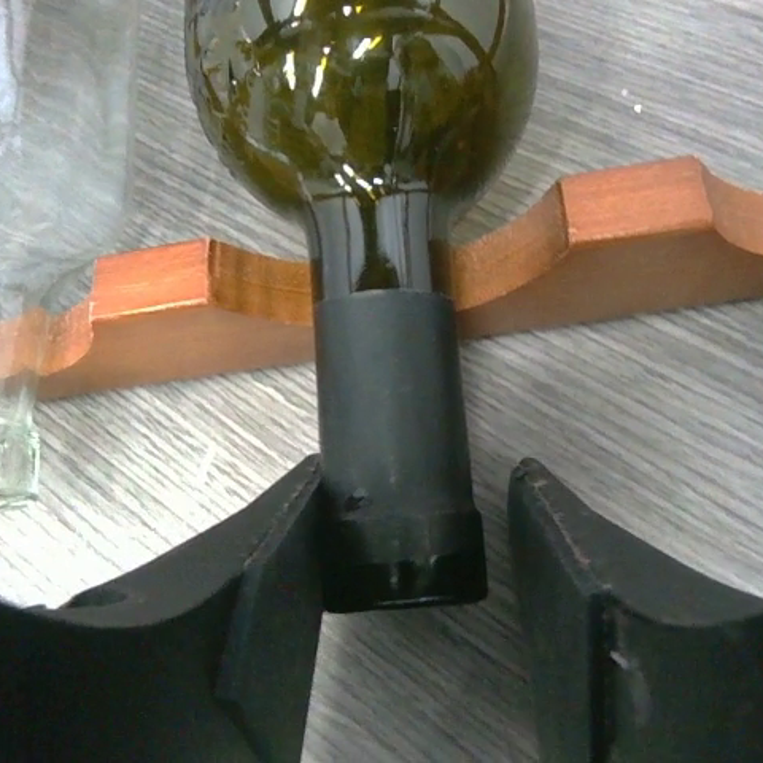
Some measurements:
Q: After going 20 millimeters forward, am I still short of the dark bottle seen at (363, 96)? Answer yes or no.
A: Yes
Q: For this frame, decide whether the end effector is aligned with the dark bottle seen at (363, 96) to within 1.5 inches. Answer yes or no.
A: No
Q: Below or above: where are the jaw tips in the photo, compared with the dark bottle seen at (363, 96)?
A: Below
